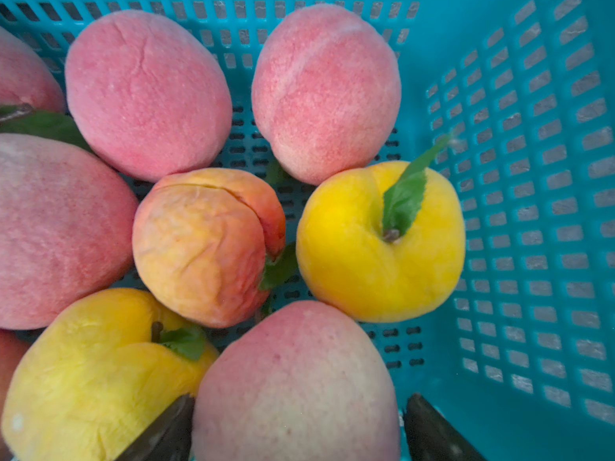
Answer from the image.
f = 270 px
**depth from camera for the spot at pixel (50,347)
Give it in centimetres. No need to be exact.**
Its depth is about 9 centimetres.

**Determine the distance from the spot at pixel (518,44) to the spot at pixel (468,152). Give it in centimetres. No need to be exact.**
Around 5 centimetres, point to point.

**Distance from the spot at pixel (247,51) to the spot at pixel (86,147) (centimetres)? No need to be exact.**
It's about 10 centimetres.

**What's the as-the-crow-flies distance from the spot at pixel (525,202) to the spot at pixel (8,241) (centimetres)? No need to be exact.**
It comes to 21 centimetres.

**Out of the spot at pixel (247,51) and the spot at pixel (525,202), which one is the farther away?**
Probably the spot at pixel (247,51).

